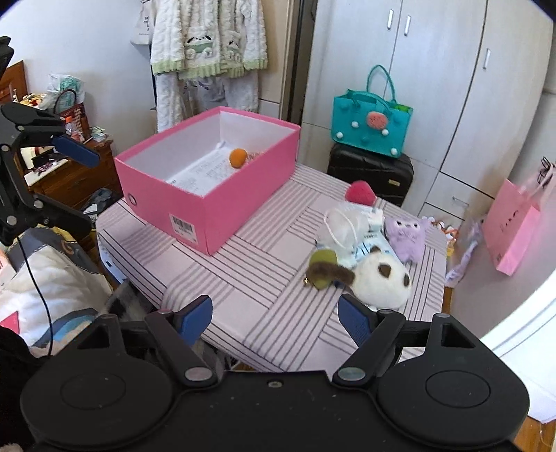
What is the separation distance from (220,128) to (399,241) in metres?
0.455

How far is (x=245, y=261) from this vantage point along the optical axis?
372 mm

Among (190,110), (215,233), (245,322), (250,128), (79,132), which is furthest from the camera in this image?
(190,110)

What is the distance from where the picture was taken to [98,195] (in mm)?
988

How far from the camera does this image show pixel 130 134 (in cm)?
137.1

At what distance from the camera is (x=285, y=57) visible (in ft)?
3.491

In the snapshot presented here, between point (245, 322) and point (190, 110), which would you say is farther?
point (190, 110)

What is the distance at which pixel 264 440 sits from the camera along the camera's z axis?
0.037 metres

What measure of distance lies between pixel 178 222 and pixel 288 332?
0.684 feet

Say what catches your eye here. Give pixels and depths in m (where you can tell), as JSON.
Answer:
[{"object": "orange ball", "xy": [238, 158], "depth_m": 0.518}, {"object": "green plush", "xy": [324, 257], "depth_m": 0.337}, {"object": "pink paper bag", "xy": [514, 226]}, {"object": "red plush", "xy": [360, 193], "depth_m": 0.468}, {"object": "pink box", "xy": [243, 205], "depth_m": 0.393}, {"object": "white-and-brown plush", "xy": [381, 280], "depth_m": 0.297}]

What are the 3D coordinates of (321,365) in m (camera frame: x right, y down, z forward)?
(0.055, 0.144, 0.273)

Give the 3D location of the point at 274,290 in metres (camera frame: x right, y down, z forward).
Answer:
(0.000, 0.065, 0.343)

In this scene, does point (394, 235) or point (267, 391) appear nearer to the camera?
point (267, 391)

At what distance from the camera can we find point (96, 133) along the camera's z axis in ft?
3.134

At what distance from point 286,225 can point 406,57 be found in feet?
3.067

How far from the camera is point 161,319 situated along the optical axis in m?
0.090

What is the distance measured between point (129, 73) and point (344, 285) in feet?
5.292

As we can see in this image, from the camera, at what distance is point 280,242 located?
1.330 feet
